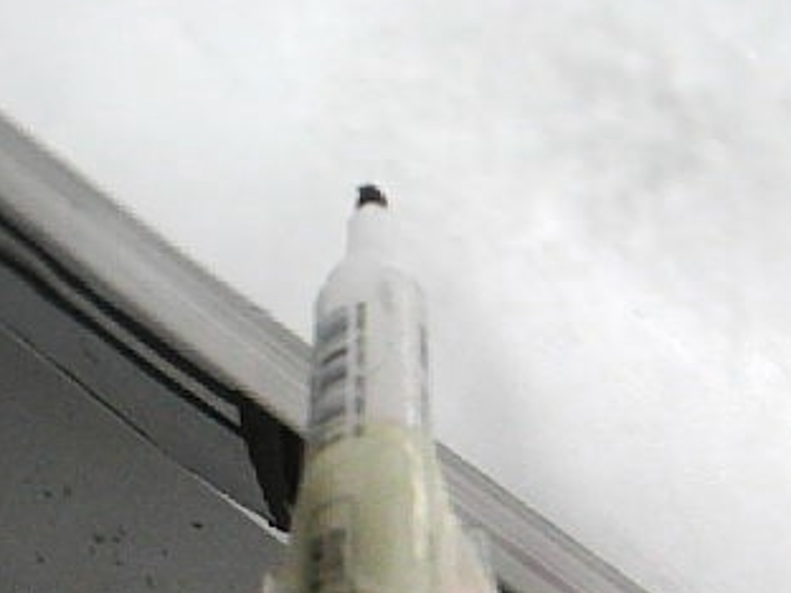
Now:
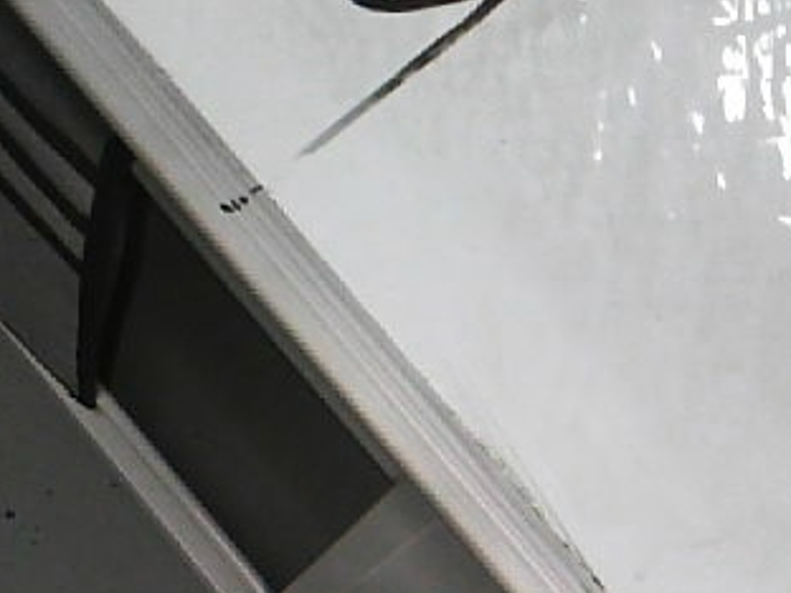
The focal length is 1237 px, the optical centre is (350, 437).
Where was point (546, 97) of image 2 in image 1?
[662, 247]
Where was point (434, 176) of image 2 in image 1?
[560, 354]
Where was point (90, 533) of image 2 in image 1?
out of view
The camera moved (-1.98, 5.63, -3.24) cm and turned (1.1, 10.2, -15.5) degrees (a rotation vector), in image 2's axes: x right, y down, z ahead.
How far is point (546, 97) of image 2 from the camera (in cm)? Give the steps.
In image 1: (662, 247)
Lens distortion: small
With the camera's turn undone = (662, 247) rotated by (-1.1, -10.2, 15.5) degrees = (472, 335)
Disparity in y = 335 - 97 = 238 px
Pixels from centre = 335 - 437 = -102 px
Depth = (focal length · move down - pixels from centre · move ahead) / disparity = (1237 · 5.63 - (-102) · (-3.24)) / 238 = (6964.31 - 330.48) / 238 = 6633.83 / 238 = 27.9 cm
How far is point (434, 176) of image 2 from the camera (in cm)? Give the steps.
In image 1: (560, 354)
Lens distortion: small
With the camera's turn undone = (560, 354) rotated by (-1.1, -10.2, 15.5) degrees = (351, 407)
Disparity in y = 407 - 176 = 231 px
Pixels from centre = 407 - 437 = -30 px
Depth = (focal length · move down - pixels from centre · move ahead) / disparity = (1237 · 5.63 - (-30) · (-3.24)) / 231 = (6964.31 - 97.2) / 231 = 6867.11 / 231 = 29.7 cm
